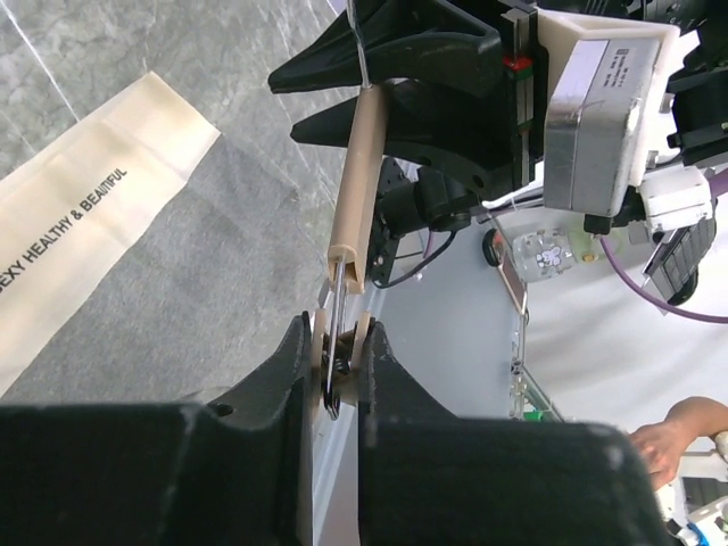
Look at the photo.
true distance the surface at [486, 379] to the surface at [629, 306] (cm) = 67.5
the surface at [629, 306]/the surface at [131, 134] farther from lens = surface at [629, 306]
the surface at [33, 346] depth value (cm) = 26.9
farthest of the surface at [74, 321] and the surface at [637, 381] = surface at [637, 381]
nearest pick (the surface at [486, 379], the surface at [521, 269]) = surface at [486, 379]
